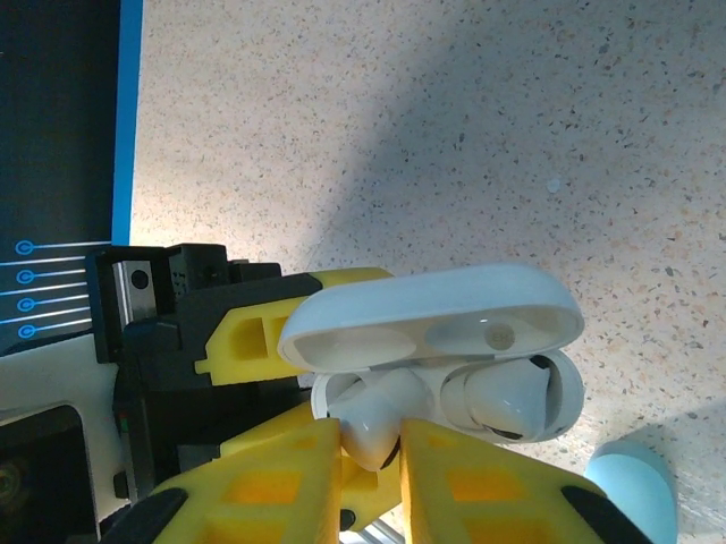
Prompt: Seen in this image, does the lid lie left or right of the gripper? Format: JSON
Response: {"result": "right"}

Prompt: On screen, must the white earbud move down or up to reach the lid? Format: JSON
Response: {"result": "up"}

